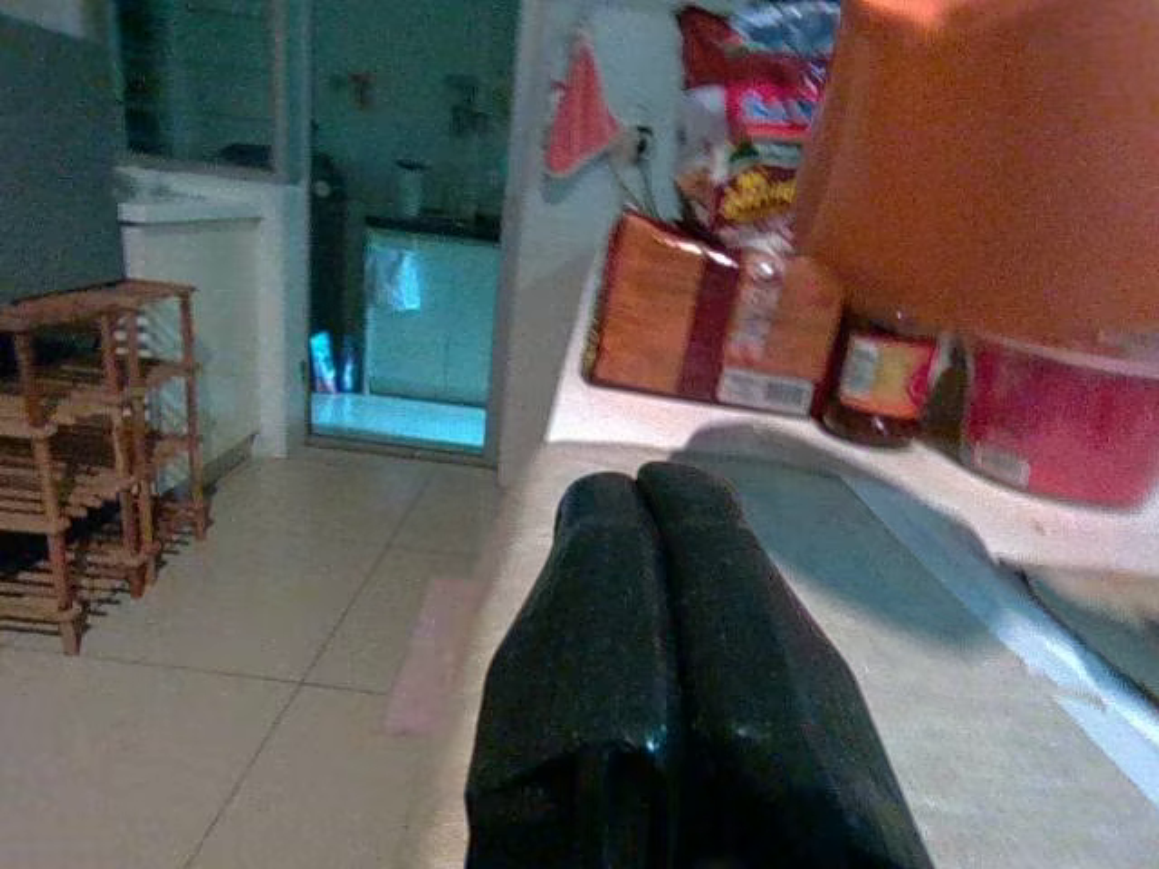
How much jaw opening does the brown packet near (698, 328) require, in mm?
approx. 103 millimeters
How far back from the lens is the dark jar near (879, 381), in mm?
approx. 468 millimeters
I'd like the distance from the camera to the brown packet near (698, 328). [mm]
approx. 512 millimeters
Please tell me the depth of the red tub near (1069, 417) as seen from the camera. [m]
approx. 0.409 meters
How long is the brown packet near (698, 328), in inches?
approx. 6.4 inches
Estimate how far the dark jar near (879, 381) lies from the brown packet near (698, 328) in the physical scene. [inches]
approx. 4.9 inches
